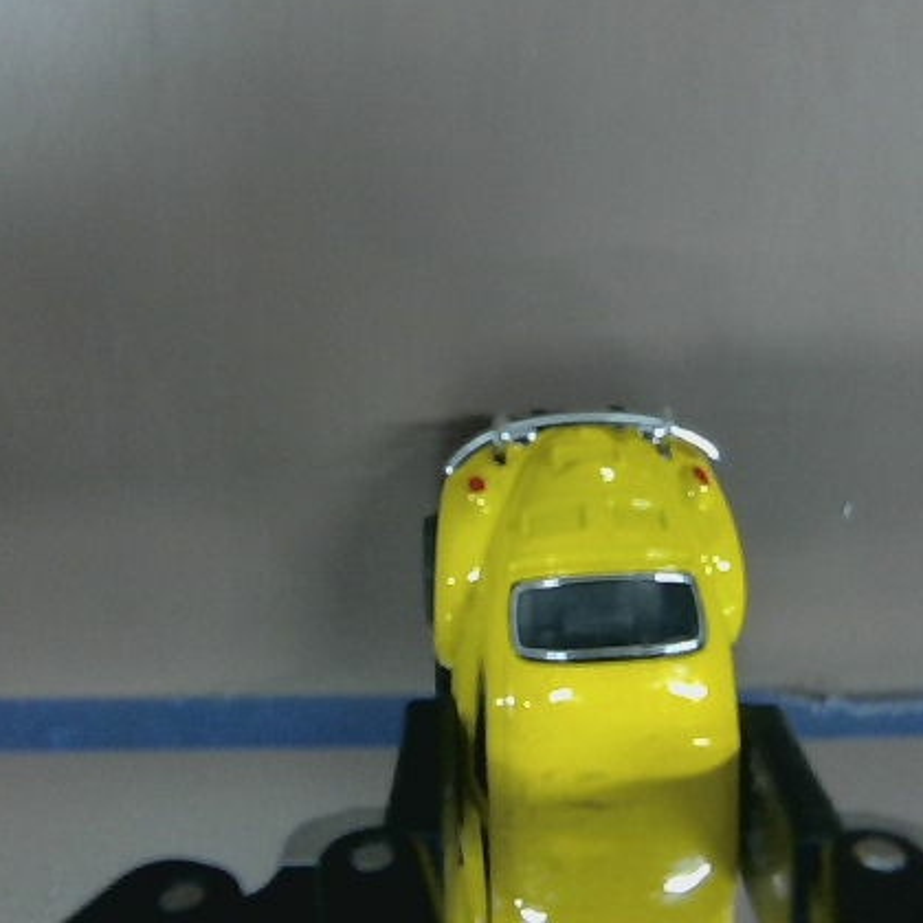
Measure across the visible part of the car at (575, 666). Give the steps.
Real span: about 4.2 cm
Endpoints: (440, 666), (732, 666)
Span in the image = 732 - 440 = 292 px
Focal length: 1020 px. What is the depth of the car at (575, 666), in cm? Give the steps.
Distance from the camera = focal length * real span / span in the image = 1020 * 4.2 / 292 = 14.7 cm
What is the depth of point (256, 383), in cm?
16.7
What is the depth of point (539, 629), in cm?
13.6
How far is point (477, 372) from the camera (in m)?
0.169
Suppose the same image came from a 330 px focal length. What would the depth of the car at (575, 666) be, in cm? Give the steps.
Distance from the camera = focal length * real span / span in the image = 330 * 4.2 / 292 = 4.7 cm
